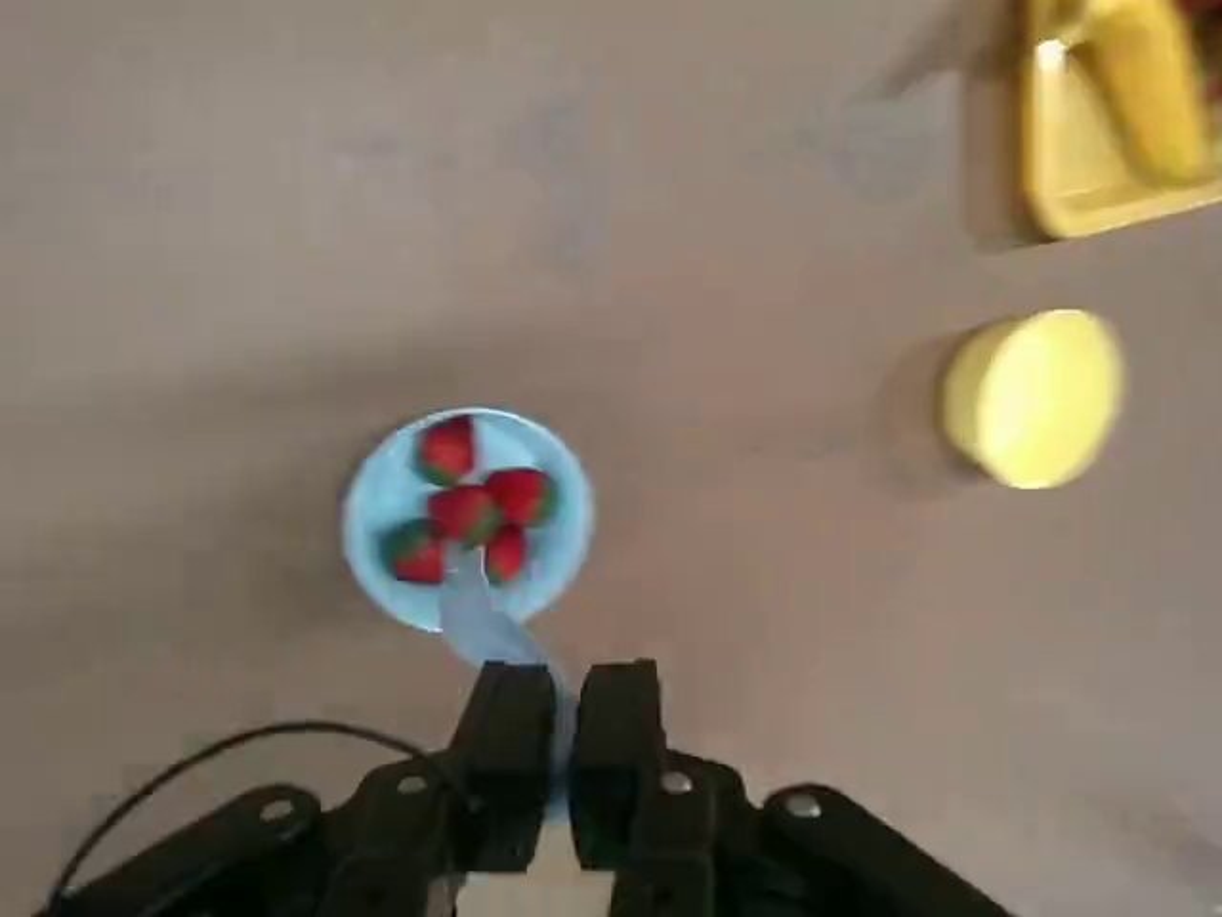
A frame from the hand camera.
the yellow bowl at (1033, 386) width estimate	123 millimeters.
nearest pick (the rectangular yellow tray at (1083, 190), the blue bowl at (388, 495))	The blue bowl.
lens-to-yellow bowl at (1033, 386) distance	513 millimeters.
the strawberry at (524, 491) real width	33 millimeters.
